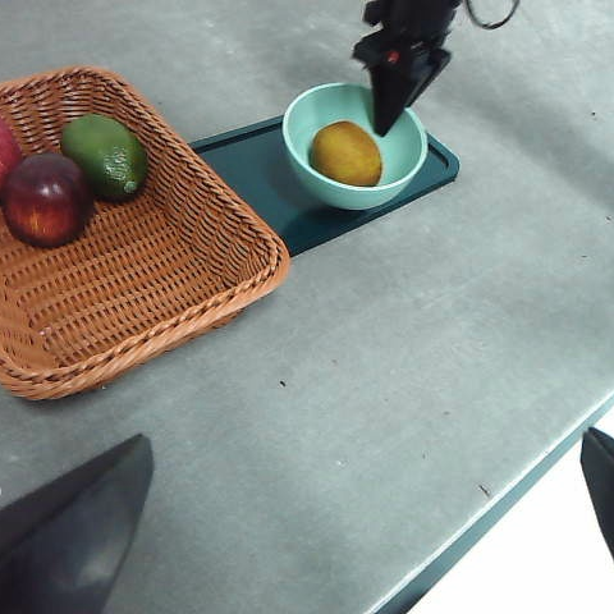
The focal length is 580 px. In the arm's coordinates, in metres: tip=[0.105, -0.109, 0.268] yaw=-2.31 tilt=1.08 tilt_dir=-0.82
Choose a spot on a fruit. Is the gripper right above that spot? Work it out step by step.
Fruit: pixel (346, 152)
Where the gripper would land: below the picture
Gap right in the picture ≈ 0.005 m
Gap up in the picture ≈ 0.379 m
Picture right, in the arm's axes = (cos(yaw), sin(yaw)) = (cos(-2.31), sin(-2.31)) = (-0.674, -0.739)
Picture up, in the arm's axes = (-sin(yaw), cos(yaw)) = (0.739, -0.674)
Move = gap right · picture right + gap up · picture up = 0.005 · (-0.674, -0.739) + 0.379 · (0.739, -0.674) = (0.277, -0.259) m
Target = tip + move = (0.105, -0.109) + (0.277, -0.259) = (0.382, -0.368) m
Length of the move = √(0.277² + (-0.259)²) = 0.379 m
Lined up (within 0.02 m)? 0.379 ≥ 0.02, so no
